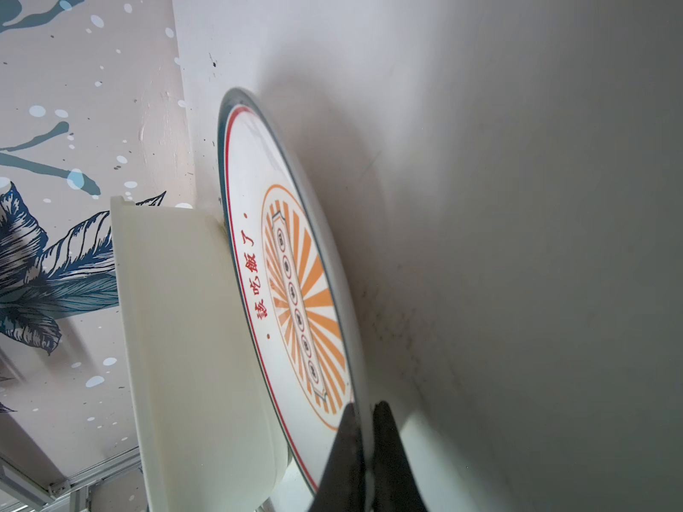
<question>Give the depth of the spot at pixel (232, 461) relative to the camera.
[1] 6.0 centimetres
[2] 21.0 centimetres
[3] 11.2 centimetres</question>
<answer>2</answer>
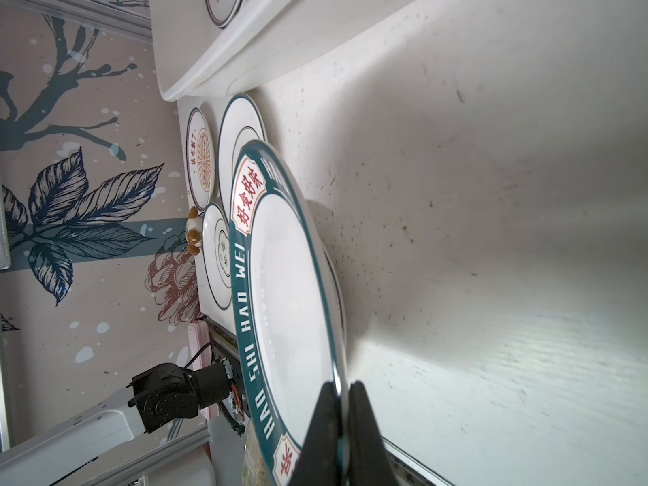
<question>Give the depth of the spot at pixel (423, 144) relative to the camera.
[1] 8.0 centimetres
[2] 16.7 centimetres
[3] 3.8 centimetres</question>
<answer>2</answer>
